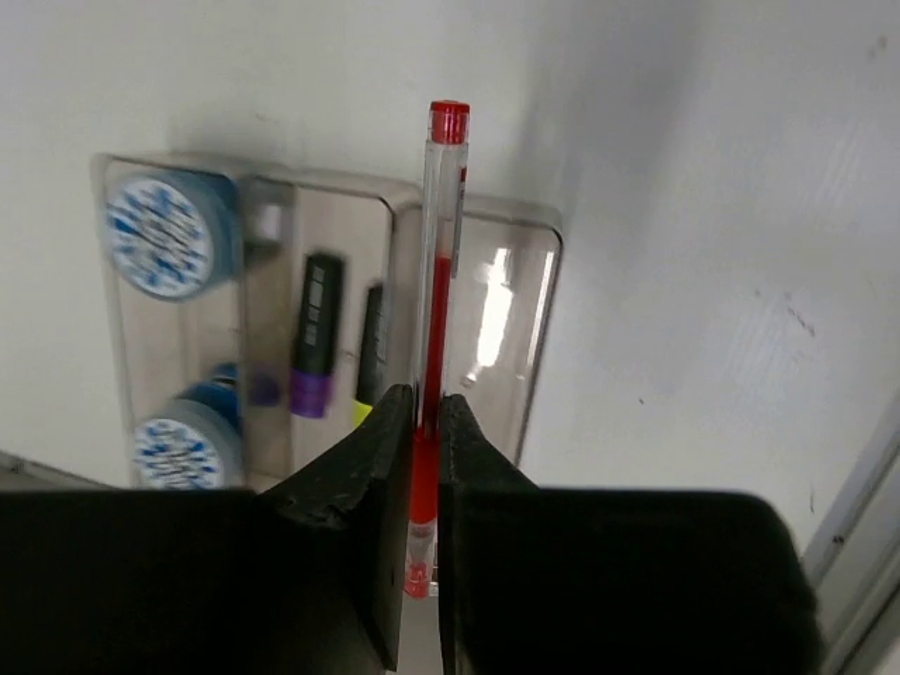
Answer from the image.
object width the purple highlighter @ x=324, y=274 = 2.4 centimeters.
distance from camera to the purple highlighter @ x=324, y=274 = 32.7 centimeters.
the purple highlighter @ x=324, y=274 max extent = 10.6 centimeters.
